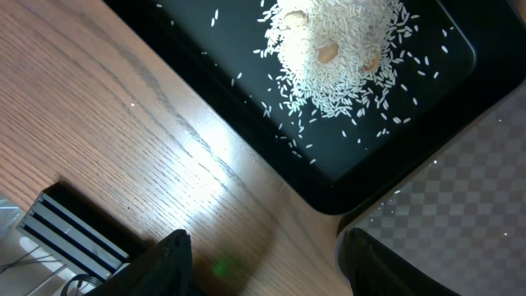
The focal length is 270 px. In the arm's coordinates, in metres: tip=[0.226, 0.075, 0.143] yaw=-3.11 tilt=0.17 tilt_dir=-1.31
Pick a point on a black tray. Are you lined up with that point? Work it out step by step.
Black tray: at (357, 169)
Going straight down, the gripper lands at: (271, 138)
Error right in the picture ≈ 0.079 m
Error up in the picture ≈ -0.028 m
Picture right, in the arm's axes = (cos(yaw), sin(yaw)) = (cos(-3.11), sin(-3.11)) = (-1.000, -0.032)
Picture up, in the arm's axes = (-sin(yaw), cos(yaw)) = (0.032, -1.000)
Move = error right × picture right + error up × picture up = 0.079 × (-1.000, -0.032) + (-0.028) × (0.032, -1.000) = (-0.080, 0.025) m
Target = tip + move = (0.226, 0.075) + (-0.080, 0.025) = (0.146, 0.100) m
Distance to move = √((-0.080)² + 0.025²) = 0.084 m
Lined up (within 0.02 m)? 0.084 ≥ 0.02, so no
